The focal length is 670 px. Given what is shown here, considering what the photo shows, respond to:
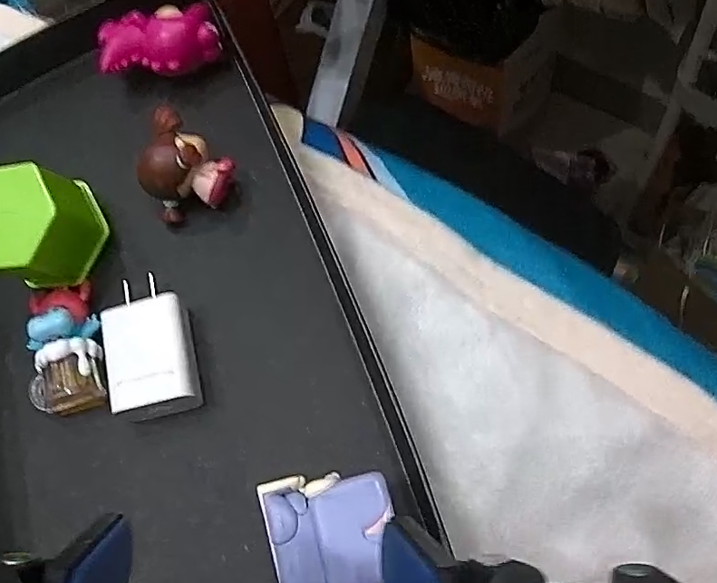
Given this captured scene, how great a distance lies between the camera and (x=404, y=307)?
0.903 feet

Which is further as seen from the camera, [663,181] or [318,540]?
[663,181]

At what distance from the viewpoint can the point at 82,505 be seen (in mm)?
261

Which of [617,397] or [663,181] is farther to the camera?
[663,181]

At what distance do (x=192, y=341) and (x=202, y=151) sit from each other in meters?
0.085

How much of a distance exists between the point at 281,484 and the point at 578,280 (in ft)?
0.506

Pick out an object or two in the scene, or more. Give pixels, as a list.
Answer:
- black tray (327, 276)

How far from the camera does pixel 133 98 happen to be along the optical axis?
34.1 cm

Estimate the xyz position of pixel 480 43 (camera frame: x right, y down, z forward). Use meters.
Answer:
(0.127, -0.248, 0.641)

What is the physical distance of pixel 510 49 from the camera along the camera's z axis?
635 millimetres

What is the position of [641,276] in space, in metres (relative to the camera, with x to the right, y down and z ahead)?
(0.253, -0.018, 0.566)

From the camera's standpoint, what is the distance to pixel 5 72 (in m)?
0.340

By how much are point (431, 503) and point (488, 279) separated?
0.319ft

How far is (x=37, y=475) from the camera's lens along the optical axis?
268mm

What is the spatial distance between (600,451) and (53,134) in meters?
0.313

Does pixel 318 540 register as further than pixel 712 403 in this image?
No

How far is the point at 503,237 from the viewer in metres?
0.291

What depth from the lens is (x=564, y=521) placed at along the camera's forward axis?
0.777 feet
